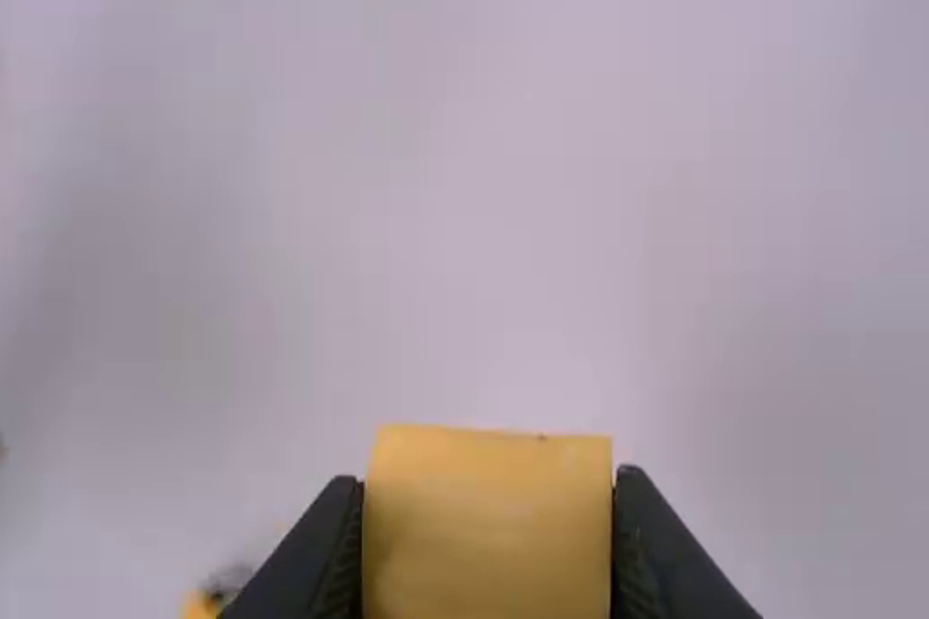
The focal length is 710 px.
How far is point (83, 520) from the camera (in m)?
0.34
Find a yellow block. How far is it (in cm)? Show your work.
Location: (485, 524)
Opposite edges: (364, 551), (609, 551)
Apparent size = 609 - 364 = 245 px
Physical size ~ 3.0 cm
Depth = focal length * physical size / apparent size = 710 * 3.0 / 245 = 8.7 cm
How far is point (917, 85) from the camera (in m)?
0.23
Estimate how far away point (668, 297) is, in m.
0.25
